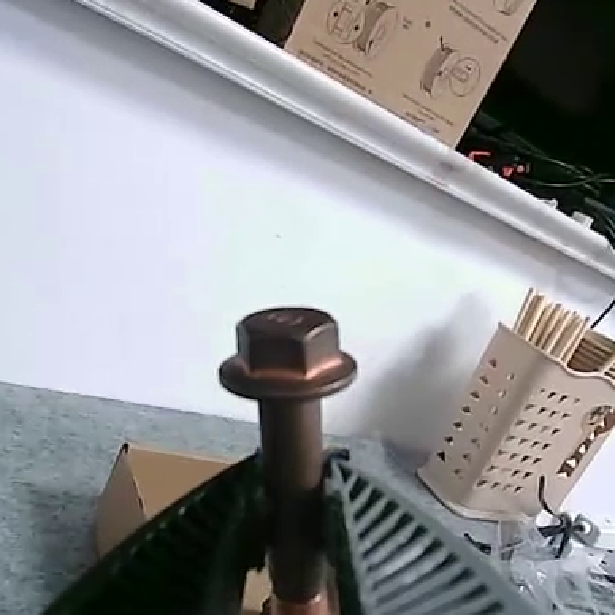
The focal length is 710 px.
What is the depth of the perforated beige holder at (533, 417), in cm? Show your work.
Real span: about 15.0 cm
Edge pixels: (480, 517), (564, 366)
Span in the image = sqrt((564 - 480)^2 + (517 - 366)^2) = 173 px
Depth = focal length * real span / span in the image = 710 * 15.0 / 173 = 61.6 cm
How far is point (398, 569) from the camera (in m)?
0.093
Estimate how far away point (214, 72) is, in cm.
44.7
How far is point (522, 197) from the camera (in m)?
0.598
